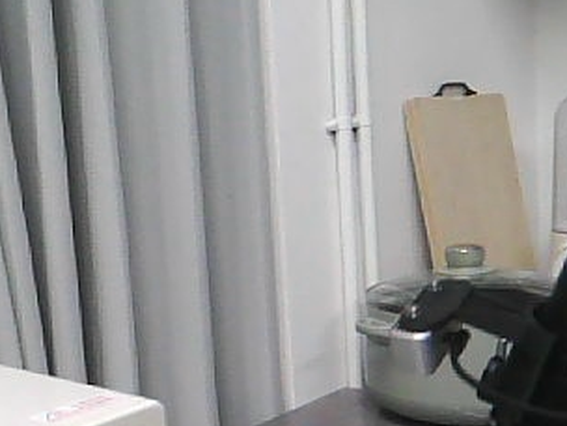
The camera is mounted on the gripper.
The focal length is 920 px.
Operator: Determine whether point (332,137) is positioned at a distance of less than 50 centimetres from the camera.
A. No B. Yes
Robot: A
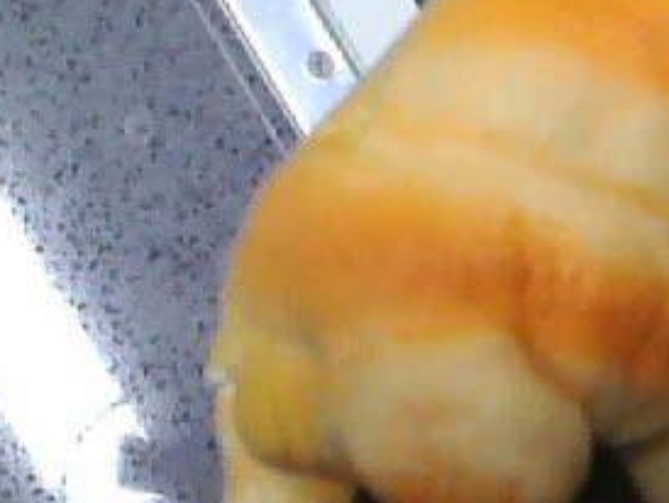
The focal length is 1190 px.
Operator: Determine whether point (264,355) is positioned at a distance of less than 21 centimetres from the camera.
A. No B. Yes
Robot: B
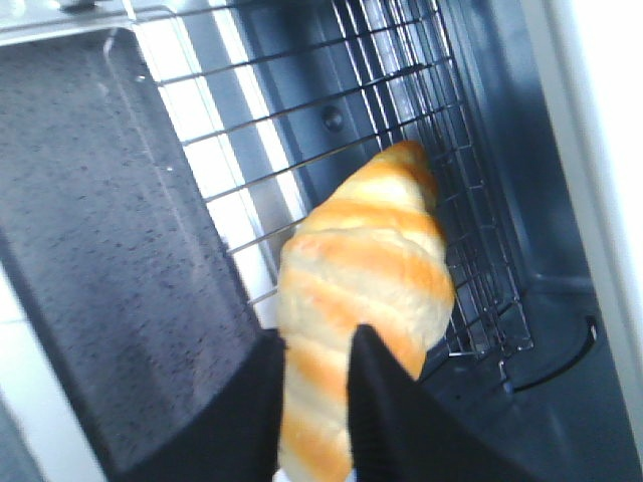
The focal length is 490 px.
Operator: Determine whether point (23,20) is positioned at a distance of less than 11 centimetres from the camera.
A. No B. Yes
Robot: A
